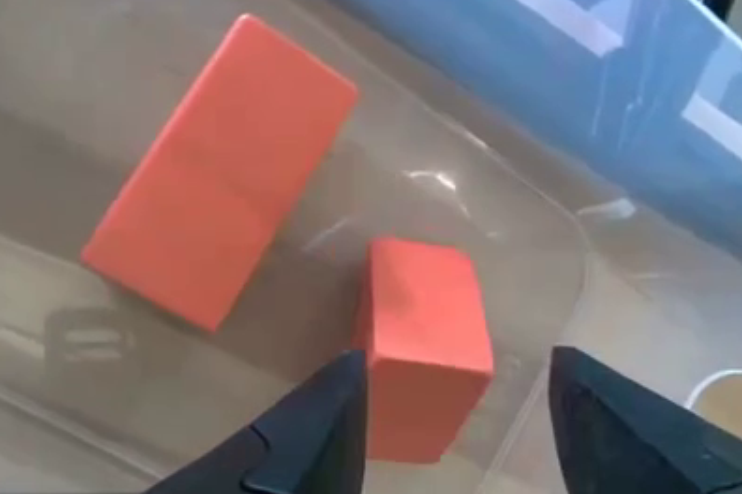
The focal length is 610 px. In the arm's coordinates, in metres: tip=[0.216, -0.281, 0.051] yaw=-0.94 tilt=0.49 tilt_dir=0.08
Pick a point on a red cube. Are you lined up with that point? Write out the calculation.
Red cube: pixel (424, 347)
Where the gripper would land: (423, 359)
Gap right in the image ≈ 0.001 m
Gap up in the image ≈ 0.003 m
Image right, in the arm's axes = (cos(yaw), sin(yaw)) = (cos(-0.94), sin(-0.94)) = (0.590, -0.808)
Image up, in the arm's axes = (-sin(yaw), cos(yaw)) = (0.808, 0.590)
Move = gap right * image right + gap up * image up = 0.001 * (0.590, -0.808) + 0.003 * (0.808, 0.590) = (0.003, 0.001) m
Target = tip + move = (0.216, -0.281) + (0.003, 0.001) = (0.219, -0.280) m
Length of the move = sqrt(0.003^2 + 0.001^2) = 0.003 m
Lined up (within 0.02 m)? 0.003 < 0.02, so yes
